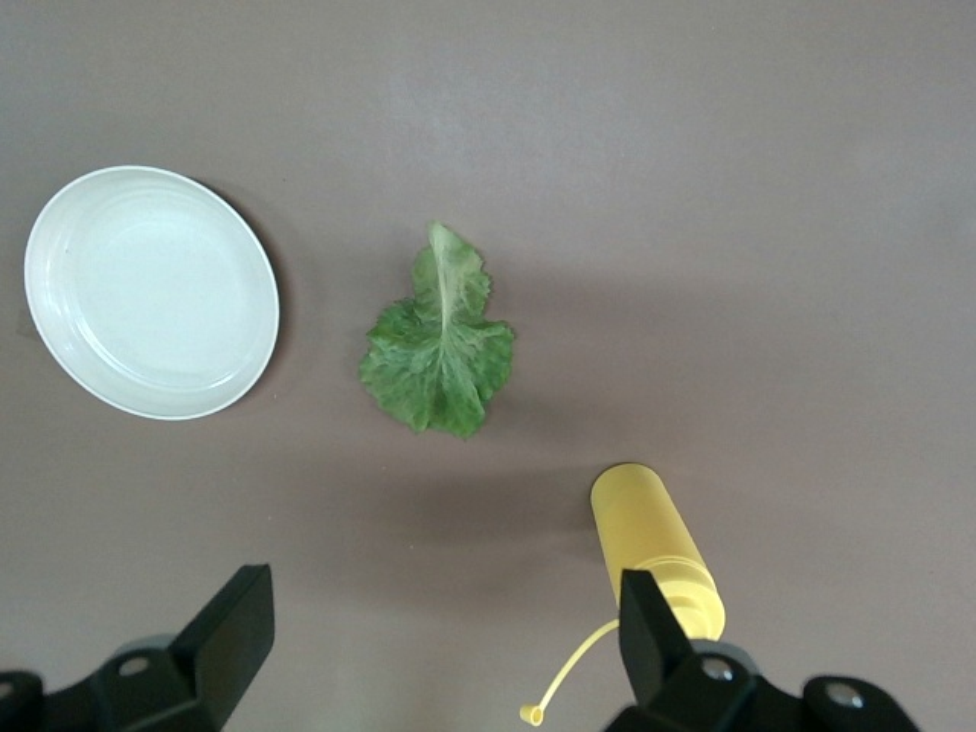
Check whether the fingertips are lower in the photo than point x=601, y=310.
Yes.
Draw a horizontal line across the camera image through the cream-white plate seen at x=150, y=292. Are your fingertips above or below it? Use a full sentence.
The fingertips appear below the cream-white plate seen at x=150, y=292 in the camera image.
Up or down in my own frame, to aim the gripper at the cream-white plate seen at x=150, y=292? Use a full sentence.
To aim directly at the cream-white plate seen at x=150, y=292, the end effector must shift, in its own frame, up.
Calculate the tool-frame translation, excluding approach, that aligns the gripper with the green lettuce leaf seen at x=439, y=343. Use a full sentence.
The in-plane displacement from the gripper axis to the green lettuce leaf seen at x=439, y=343 amounts to 0.027 m to the left and 0.044 m up.
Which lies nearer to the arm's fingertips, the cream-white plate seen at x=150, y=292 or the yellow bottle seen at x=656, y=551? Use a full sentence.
Among the cream-white plate seen at x=150, y=292 and the yellow bottle seen at x=656, y=551, the end effector's fingertips are closer to the yellow bottle.
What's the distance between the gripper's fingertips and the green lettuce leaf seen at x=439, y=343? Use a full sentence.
The Euclidean distance from the gripper fingertips to the green lettuce leaf seen at x=439, y=343 is 0.315 m.
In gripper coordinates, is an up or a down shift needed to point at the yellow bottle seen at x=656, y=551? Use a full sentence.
To aim directly at the yellow bottle seen at x=656, y=551, the end effector must shift, in its own frame, down.
